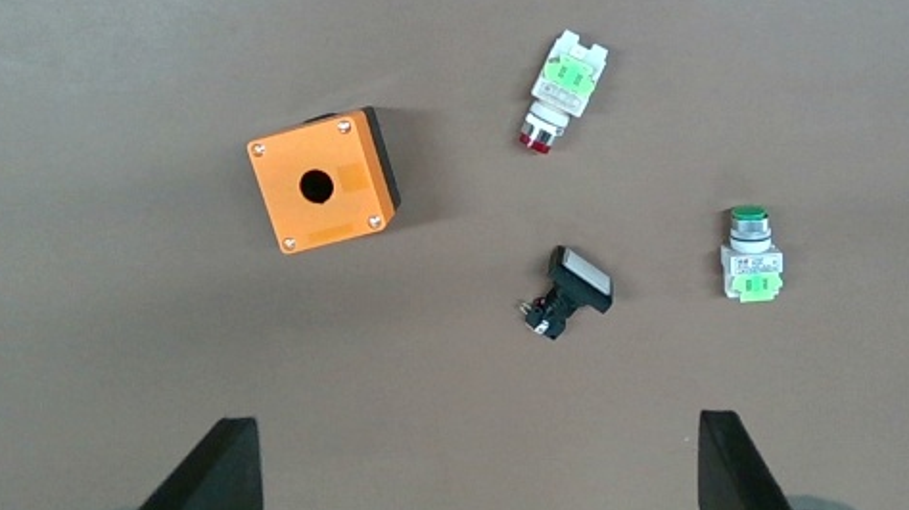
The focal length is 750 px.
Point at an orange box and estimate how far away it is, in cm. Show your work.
Location: (323, 171)
Edges: (309, 124), (343, 240)
Apparent span = sqrt((343 - 309)^2 + (240 - 124)^2) = 121 px
Physical span ≈ 7.7 cm
Depth = focal length * physical span / apparent span = 750 * 7.7 / 121 = 47.7 cm
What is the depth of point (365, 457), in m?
0.576
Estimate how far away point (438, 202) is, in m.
0.540
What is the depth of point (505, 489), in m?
0.582
